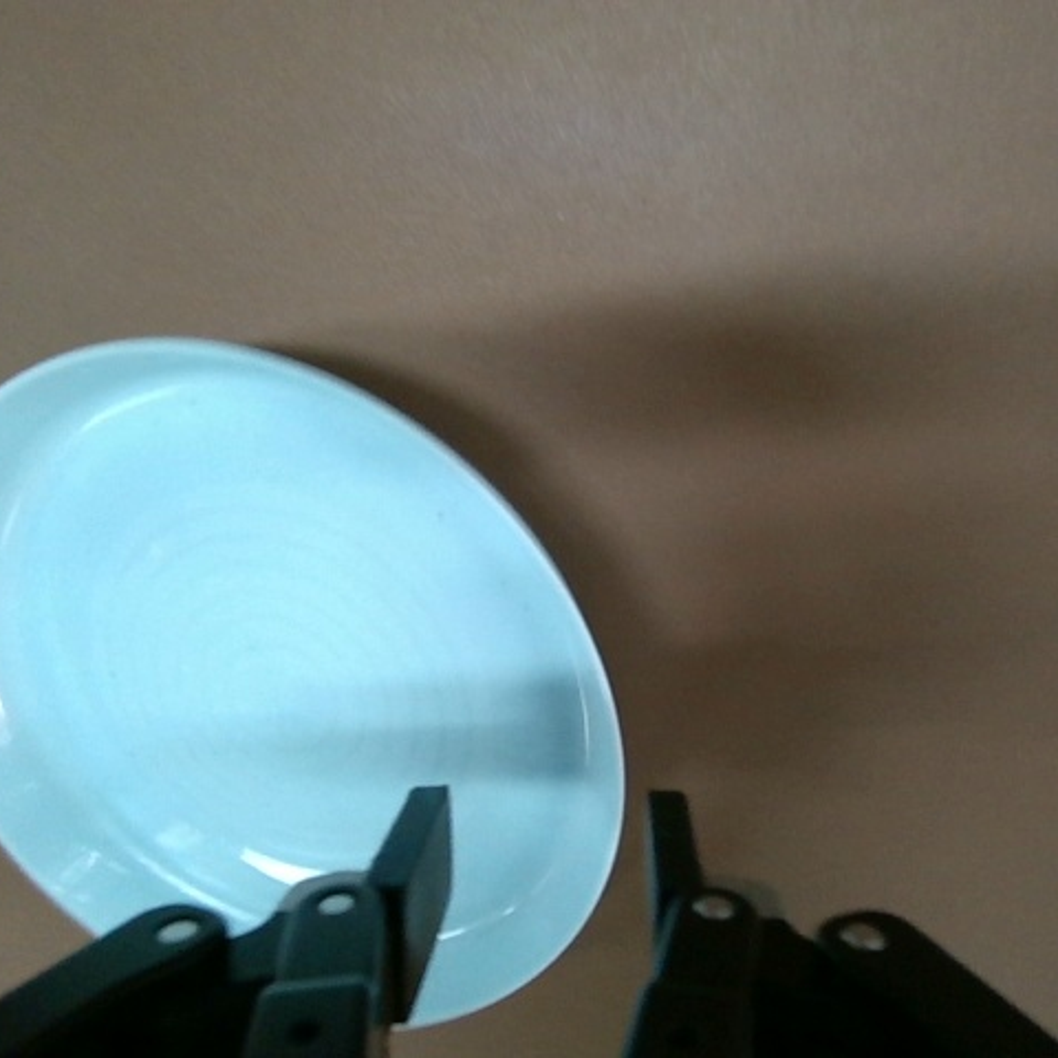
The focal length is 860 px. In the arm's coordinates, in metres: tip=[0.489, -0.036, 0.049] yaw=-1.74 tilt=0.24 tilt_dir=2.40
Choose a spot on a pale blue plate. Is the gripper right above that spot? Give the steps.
Pale blue plate: at (228, 640)
Spot straight below the gripper: (584, 723)
Offset right in the picture ≈ -0.094 m
Offset up in the picture ≈ 0.013 m
Picture right, in the arm's axes = (cos(yaw), sin(yaw)) = (cos(-1.74), sin(-1.74)) = (-0.168, -0.986)
Picture up, in the arm's axes = (-sin(yaw), cos(yaw)) = (0.986, -0.168)
Move = offset right × picture right + offset up × picture up = -0.094 × (-0.168, -0.986) + 0.013 × (0.986, -0.168) = (0.029, 0.090) m
New position = tip + move = (0.489, -0.036) + (0.029, 0.090) = (0.518, 0.054) m
Length of the move = √(0.029² + 0.090²) = 0.095 m
Lined up (within 0.02 m)? 0.095 ≥ 0.02, so no
